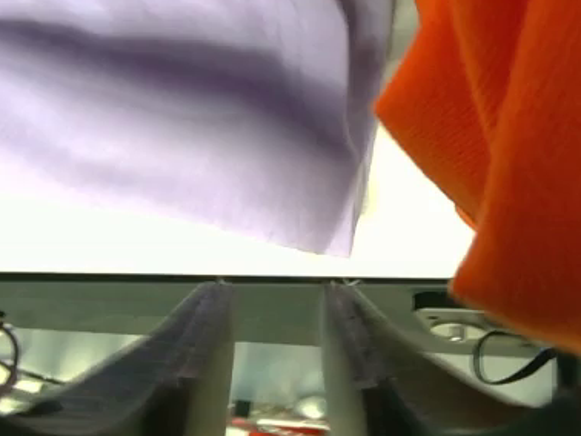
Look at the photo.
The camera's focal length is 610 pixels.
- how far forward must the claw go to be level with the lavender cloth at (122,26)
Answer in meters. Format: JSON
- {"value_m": 0.056}
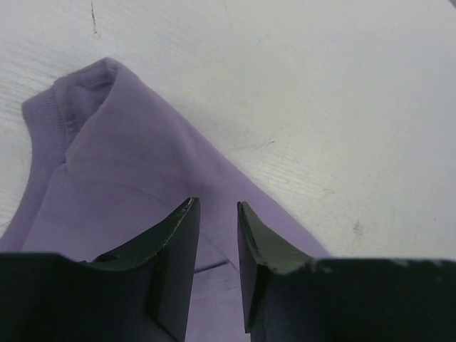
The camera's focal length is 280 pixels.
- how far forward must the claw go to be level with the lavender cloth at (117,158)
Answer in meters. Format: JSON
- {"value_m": 0.036}
